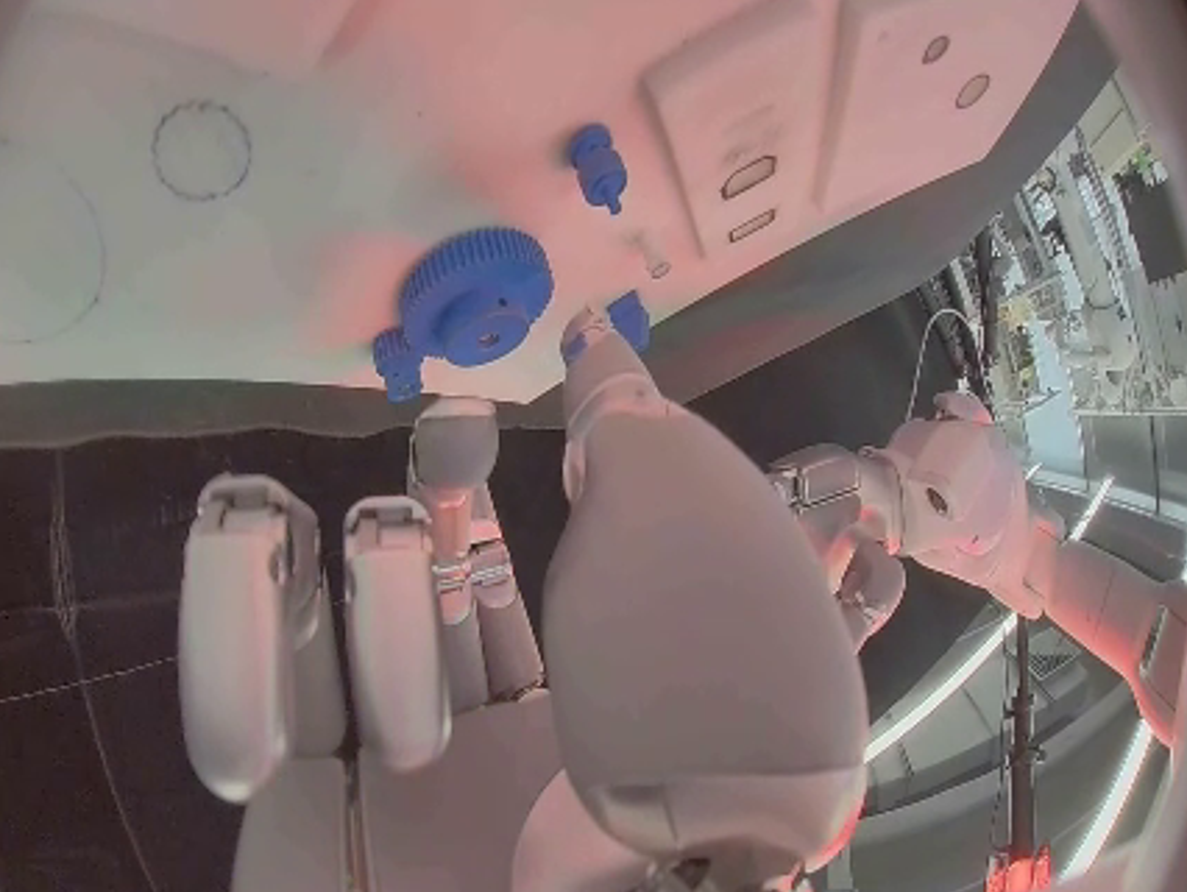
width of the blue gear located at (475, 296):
0.057 meters
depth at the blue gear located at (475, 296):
0.123 meters
